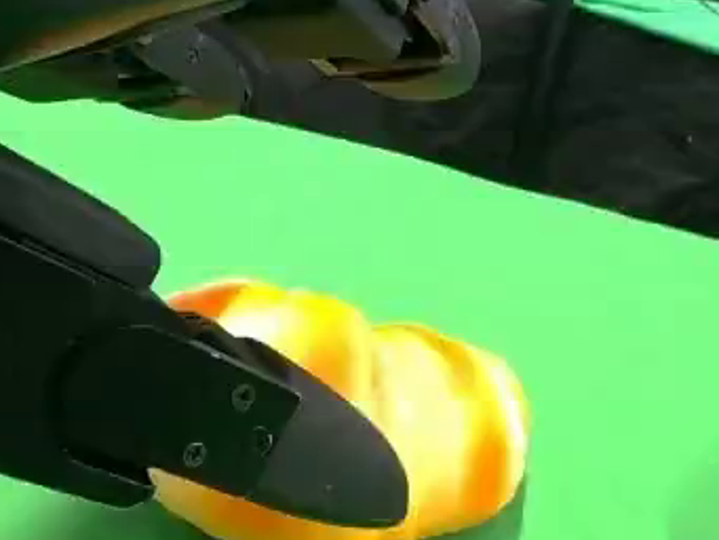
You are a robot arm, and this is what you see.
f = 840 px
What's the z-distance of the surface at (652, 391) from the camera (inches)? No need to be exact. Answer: 12 inches
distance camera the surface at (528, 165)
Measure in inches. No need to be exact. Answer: 36 inches
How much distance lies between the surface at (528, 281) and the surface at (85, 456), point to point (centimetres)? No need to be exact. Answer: 30 centimetres
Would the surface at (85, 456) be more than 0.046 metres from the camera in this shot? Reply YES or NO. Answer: YES
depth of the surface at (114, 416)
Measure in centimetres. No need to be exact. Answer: 10 centimetres
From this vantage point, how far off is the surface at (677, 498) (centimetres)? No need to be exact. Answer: 24 centimetres
